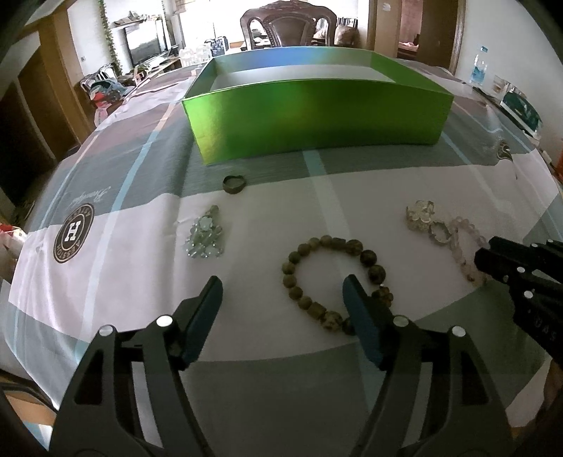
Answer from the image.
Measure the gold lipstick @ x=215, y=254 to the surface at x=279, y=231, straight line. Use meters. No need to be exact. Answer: There isn't a gold lipstick in this view.
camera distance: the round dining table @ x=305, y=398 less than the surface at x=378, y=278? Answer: yes
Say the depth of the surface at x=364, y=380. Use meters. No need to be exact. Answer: about 0.09 m
